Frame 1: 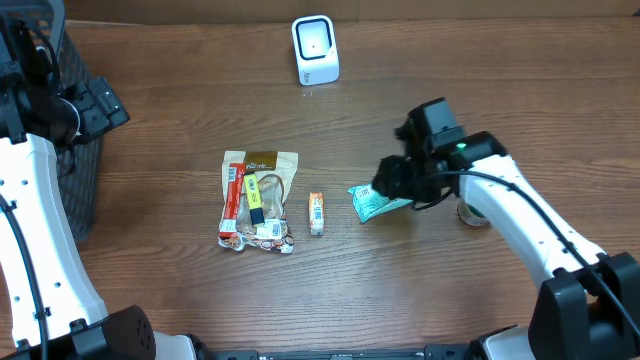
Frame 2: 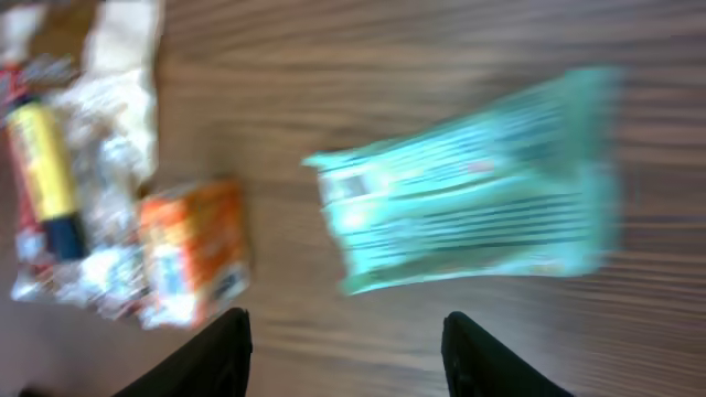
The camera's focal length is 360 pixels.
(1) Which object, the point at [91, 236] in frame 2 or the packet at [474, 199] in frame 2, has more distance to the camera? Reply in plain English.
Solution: The point at [91, 236] in frame 2, I'd say.
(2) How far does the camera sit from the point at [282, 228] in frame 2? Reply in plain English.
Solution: Roughly 219 mm from the viewpoint.
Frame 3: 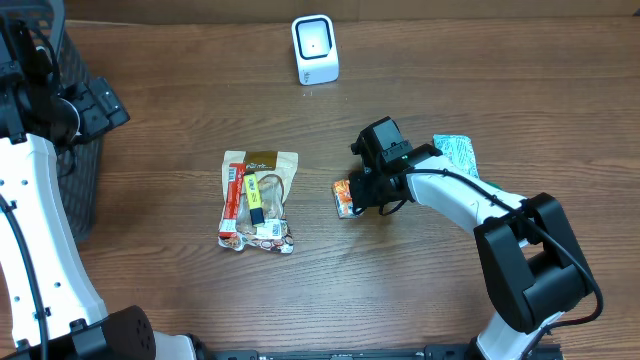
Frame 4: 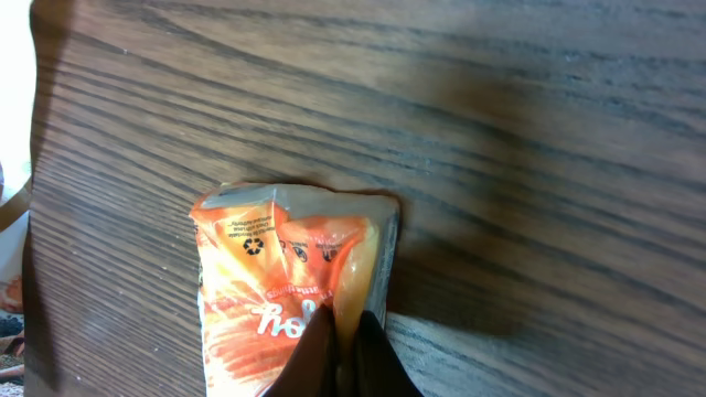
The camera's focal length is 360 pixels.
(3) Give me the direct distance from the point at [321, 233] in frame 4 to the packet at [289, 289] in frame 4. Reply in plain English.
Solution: Looks like 19 mm.
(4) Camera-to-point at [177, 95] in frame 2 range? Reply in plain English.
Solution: Estimated at 225 mm.
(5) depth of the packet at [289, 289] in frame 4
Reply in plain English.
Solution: It's roughly 96 mm from the lens.
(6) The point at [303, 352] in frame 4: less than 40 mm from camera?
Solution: nope
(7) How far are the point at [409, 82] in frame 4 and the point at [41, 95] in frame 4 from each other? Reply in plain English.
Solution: Close to 138 mm.
